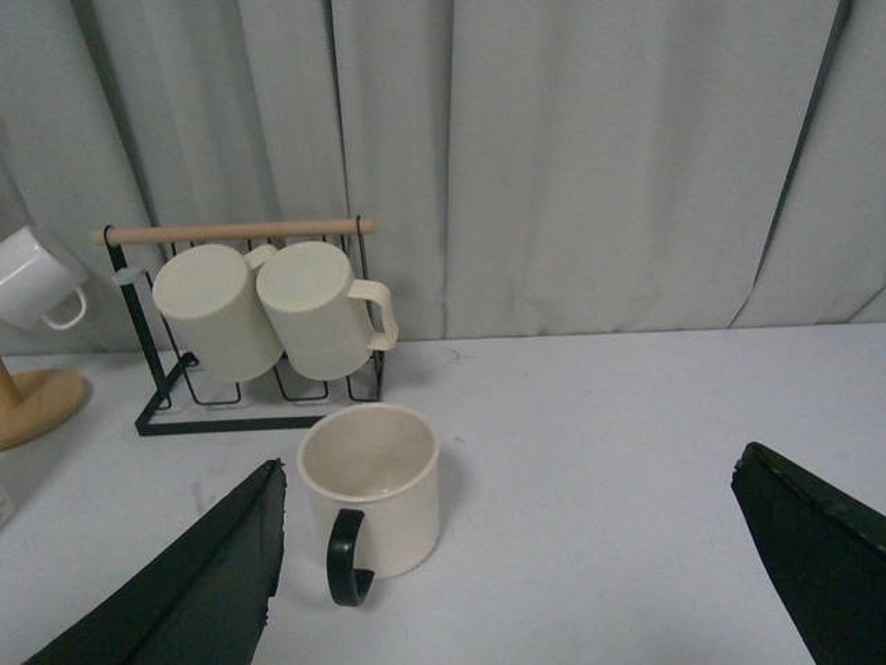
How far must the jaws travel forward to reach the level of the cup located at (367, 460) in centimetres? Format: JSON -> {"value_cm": 25.4}
